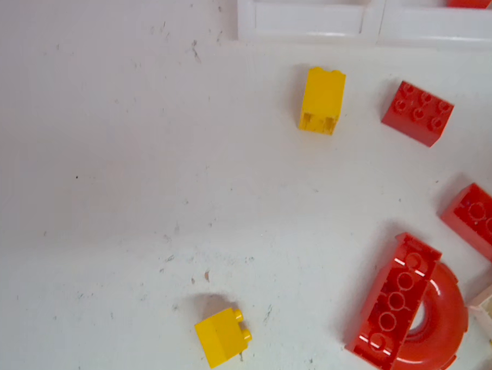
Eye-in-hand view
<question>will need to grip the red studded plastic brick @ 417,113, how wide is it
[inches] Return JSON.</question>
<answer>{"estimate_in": 1.9}</answer>
